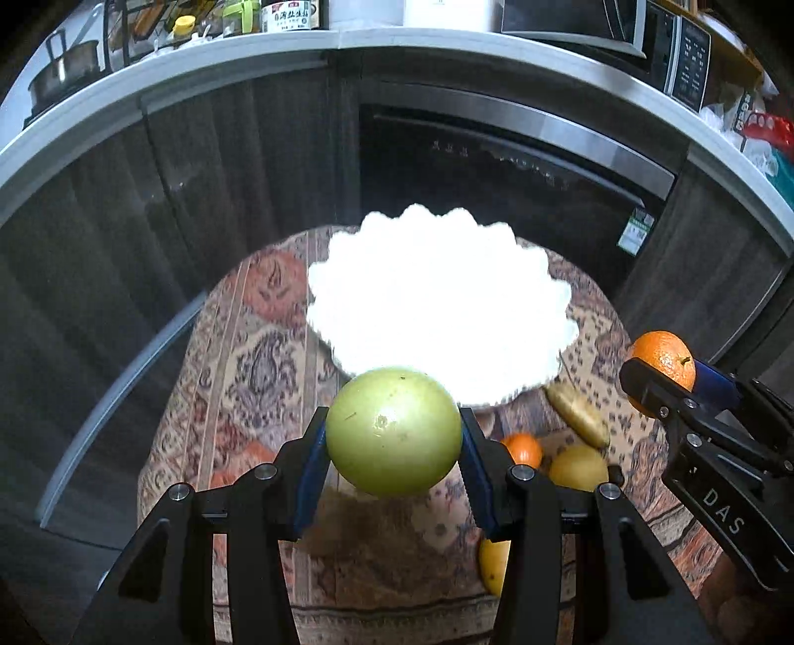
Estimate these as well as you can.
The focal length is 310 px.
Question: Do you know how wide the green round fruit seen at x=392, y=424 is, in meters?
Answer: 0.043

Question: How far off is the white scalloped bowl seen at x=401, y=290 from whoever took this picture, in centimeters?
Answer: 37.7

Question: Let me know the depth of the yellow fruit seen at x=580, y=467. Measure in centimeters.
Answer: 20.4

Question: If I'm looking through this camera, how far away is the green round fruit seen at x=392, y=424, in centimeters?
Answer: 8.6

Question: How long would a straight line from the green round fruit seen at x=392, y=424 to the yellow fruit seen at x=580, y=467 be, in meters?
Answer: 0.213

